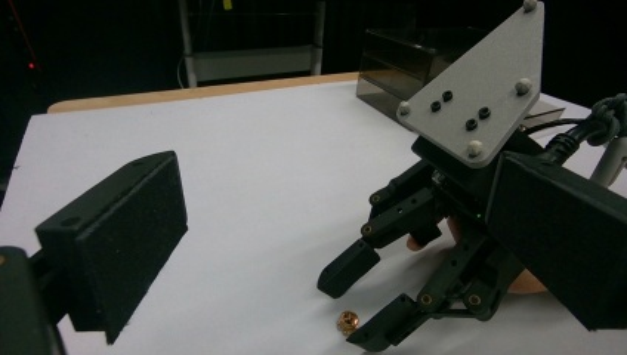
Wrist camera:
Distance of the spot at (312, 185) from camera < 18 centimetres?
no
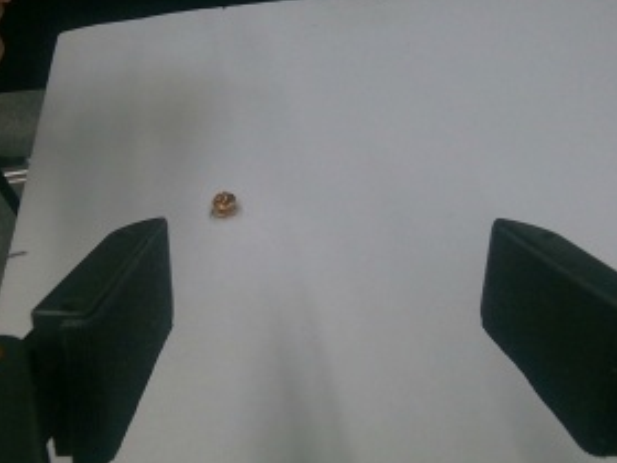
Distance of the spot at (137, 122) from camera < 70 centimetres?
yes
